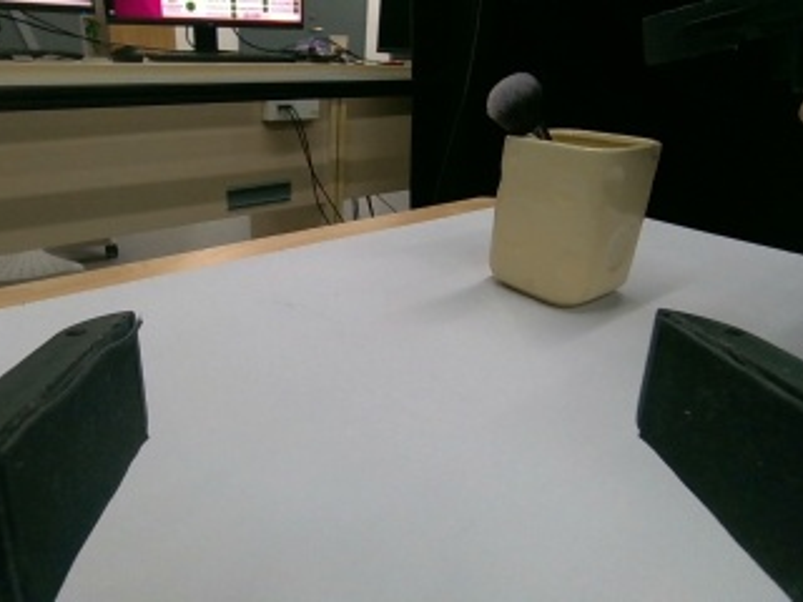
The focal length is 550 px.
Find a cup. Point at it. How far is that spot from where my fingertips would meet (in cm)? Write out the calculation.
Where the fingertips would meet: at (378, 337), depth ≈ 11.4 cm
Cup: at (575, 176), depth ≈ 34.0 cm
Forward = object depth - fingertip depth = 34.0 - 11.4 = 22.6 cm
Right of the fingertips ≈ 14.3 cm
Down from the fingertips ≈ -8.5 cm
Distance = sqrt(forward^2 + right^2 + down^2) = sqrt(22.6^2 + 14.3^2 + (-8.5)^2) = 28.1 cm
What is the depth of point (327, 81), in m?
1.26
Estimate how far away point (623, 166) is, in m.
0.34
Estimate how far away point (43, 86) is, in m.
0.95
